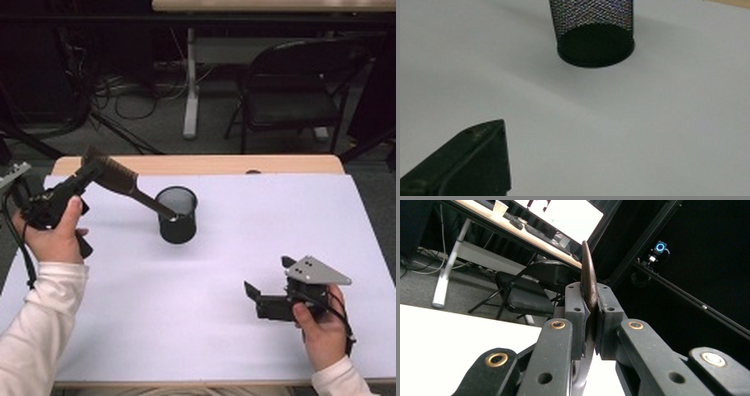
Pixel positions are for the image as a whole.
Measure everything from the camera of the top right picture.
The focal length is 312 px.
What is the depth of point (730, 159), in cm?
21.8
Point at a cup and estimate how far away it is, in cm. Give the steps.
Pixel: (592, 3)
Opposite edges: (550, 5), (633, 5)
Size in pixels = 633 − 550 = 83 px
True size ≈ 7.7 cm
Depth = focal length × true size ÷ size in pixels = 312 × 7.7 ÷ 83 = 28.9 cm
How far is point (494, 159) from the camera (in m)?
0.081
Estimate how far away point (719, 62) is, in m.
0.307
